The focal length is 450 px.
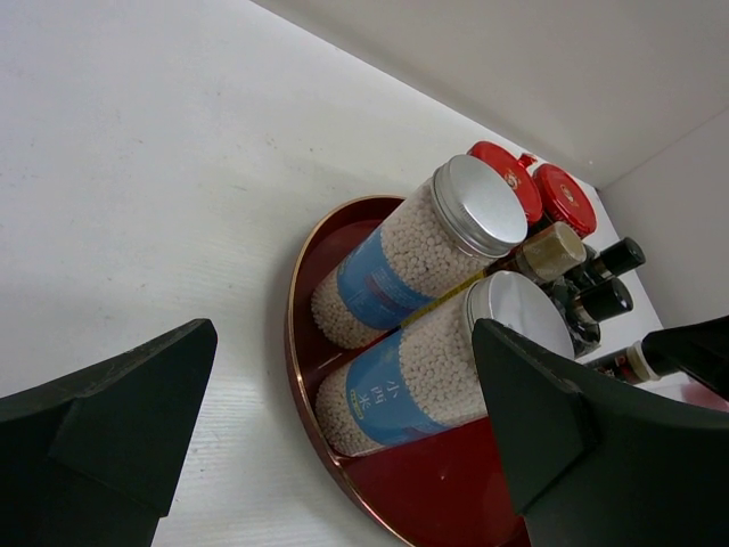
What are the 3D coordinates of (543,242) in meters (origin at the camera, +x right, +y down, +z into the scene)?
(0.109, -0.022, 0.257)

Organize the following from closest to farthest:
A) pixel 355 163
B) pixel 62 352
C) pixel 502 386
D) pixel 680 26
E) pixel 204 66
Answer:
pixel 502 386 < pixel 62 352 < pixel 204 66 < pixel 355 163 < pixel 680 26

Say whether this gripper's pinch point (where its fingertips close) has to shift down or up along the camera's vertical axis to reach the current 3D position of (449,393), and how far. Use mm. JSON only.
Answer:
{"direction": "down", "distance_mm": 35}

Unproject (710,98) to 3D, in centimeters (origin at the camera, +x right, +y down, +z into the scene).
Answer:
(57.4, -29.4, 71.3)

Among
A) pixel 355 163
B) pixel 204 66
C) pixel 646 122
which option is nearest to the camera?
pixel 204 66

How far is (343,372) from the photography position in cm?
27.1

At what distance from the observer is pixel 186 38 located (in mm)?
392

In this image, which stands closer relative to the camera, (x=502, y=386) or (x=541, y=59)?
(x=502, y=386)

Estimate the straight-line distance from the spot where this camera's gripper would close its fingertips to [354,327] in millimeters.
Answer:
147

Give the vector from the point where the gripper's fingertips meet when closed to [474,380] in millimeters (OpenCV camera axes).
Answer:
(56, 27, 42)

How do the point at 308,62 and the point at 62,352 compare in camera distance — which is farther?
the point at 308,62

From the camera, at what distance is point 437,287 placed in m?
0.25

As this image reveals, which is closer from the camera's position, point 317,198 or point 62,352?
point 62,352

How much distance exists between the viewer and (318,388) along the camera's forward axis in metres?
0.29

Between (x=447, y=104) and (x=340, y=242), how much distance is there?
412mm

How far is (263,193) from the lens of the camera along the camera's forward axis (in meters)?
0.35

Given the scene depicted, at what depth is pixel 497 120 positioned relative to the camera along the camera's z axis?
715 millimetres

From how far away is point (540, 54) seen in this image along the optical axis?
61.6 cm

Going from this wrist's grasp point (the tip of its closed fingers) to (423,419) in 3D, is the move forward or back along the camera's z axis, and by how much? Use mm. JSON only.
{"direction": "forward", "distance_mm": 71}

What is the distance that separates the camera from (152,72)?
1.145 feet

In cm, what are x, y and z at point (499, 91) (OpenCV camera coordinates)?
(21.7, -28.5, 66.8)

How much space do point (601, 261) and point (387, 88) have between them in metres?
0.35

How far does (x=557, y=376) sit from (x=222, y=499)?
20.5cm

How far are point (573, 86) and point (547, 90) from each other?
40mm

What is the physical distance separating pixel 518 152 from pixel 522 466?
69.0cm

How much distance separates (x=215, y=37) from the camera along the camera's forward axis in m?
0.42

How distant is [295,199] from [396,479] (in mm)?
227
